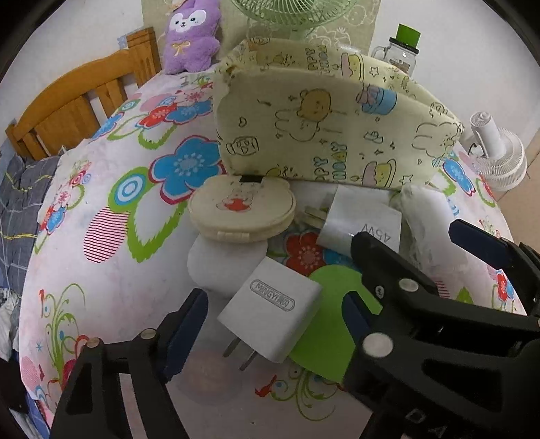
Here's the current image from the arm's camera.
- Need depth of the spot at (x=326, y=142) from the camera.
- 5.5 inches.
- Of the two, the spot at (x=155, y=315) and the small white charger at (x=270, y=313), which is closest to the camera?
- The small white charger at (x=270, y=313).
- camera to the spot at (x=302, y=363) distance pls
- 4.1 inches.
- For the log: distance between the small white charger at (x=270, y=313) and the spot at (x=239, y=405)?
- 2.8 inches.
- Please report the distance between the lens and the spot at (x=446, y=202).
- 5.9 inches.
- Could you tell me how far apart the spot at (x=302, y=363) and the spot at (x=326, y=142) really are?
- 5.8 inches.
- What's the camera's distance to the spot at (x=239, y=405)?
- 3.6 inches.
